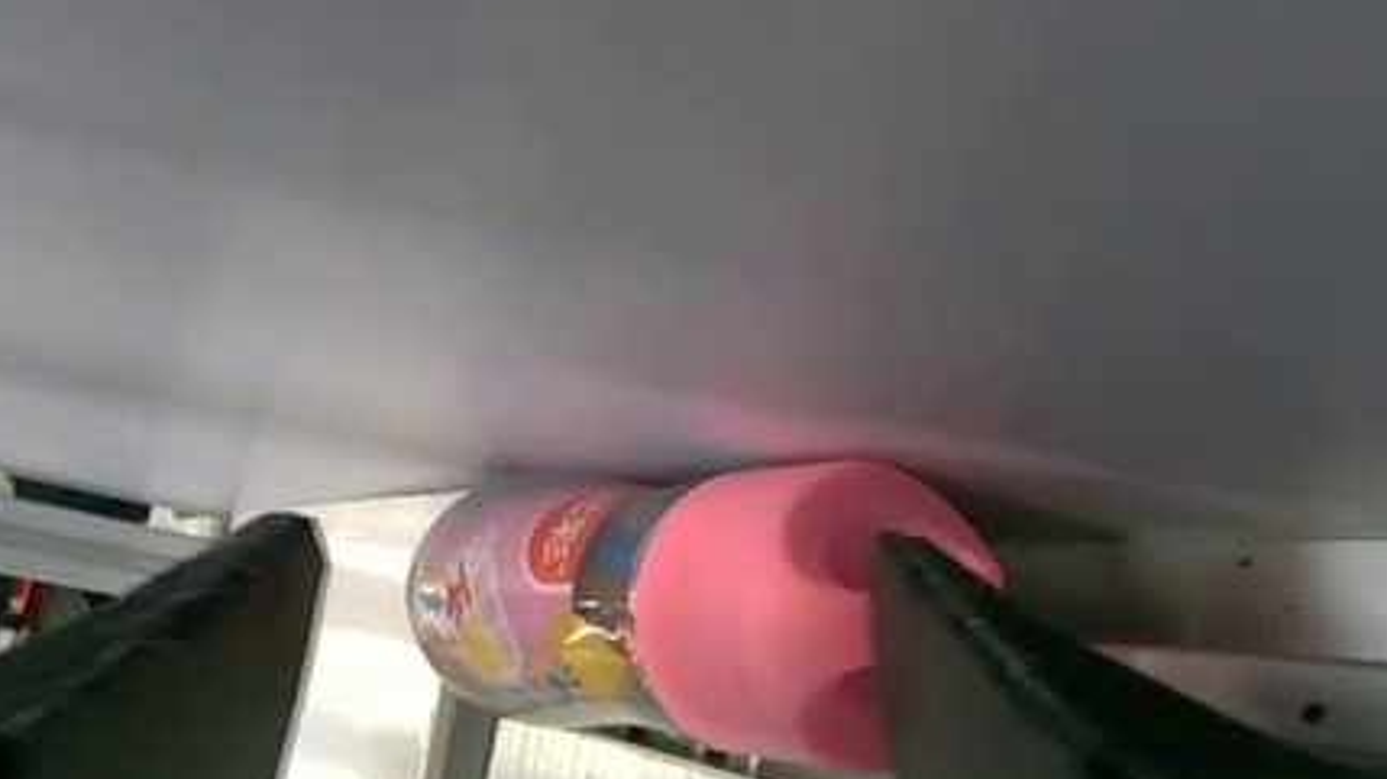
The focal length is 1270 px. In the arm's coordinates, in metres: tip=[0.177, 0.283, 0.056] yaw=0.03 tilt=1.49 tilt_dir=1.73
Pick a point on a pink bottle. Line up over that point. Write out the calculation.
Pink bottle: at (670, 618)
Spot straight below the gripper: (761, 608)
Error right in the picture ~ -0.019 m
Error up in the picture ~ 0.005 m
Picture right, in the arm's axes = (cos(yaw), sin(yaw)) = (cos(0.03), sin(0.03)) = (1.000, 0.030)
Picture up, in the arm's axes = (-sin(yaw), cos(yaw)) = (-0.030, 1.000)
Move = error right * picture right + error up * picture up = -0.019 * (1.000, 0.030) + 0.005 * (-0.030, 1.000) = (-0.019, 0.004) m
Goal = tip + move = (0.177, 0.283) + (-0.019, 0.004) = (0.158, 0.287) m
Length of the move = sqrt((-0.019)**2 + 0.004**2) = 0.019 m
Lined up already (within 0.02 m)? 0.019 < 0.02, so yes
